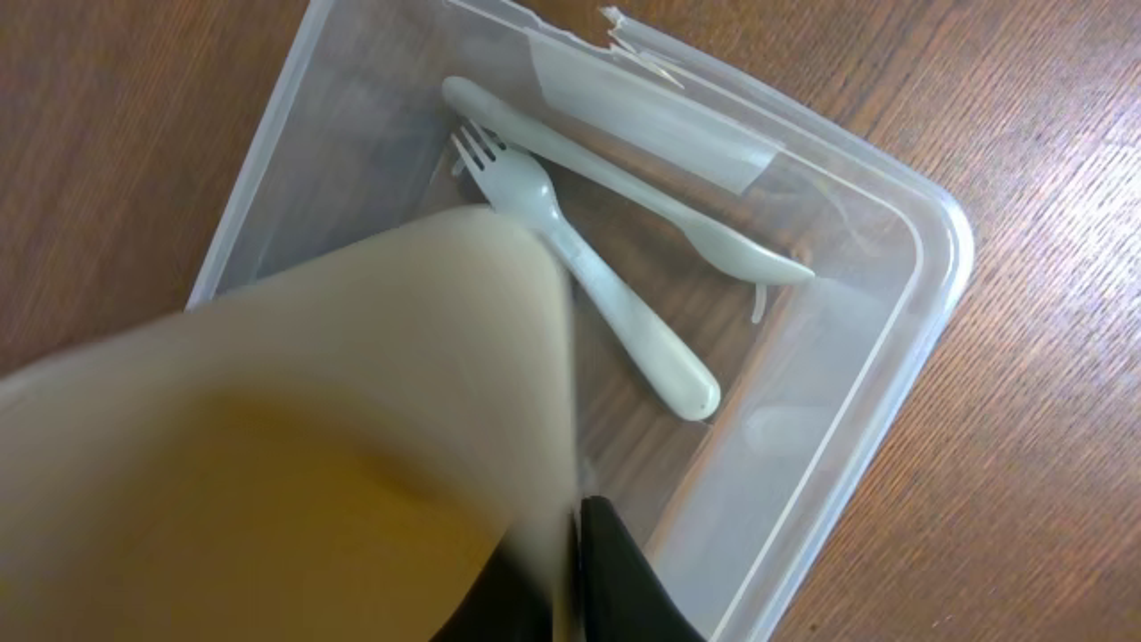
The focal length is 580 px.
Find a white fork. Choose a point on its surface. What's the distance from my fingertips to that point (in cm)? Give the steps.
Where the fingertips would meet: pixel (565, 527), depth: about 9.5 cm
White fork: pixel (508, 175), depth: about 23.9 cm
Forward = object depth - fingertip depth = 23.9 - 9.5 = 14.4 cm
Right of the fingertips: about -2.5 cm
Down from the fingertips: about -9.4 cm
Total distance = sqrt(forward^2 + right^2 + down^2) = sqrt(14.4^2 + (-2.5)^2 + (-9.4)^2) = 17.4 cm
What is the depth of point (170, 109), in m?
0.27
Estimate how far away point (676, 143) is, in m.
0.20
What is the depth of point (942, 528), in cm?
24.3
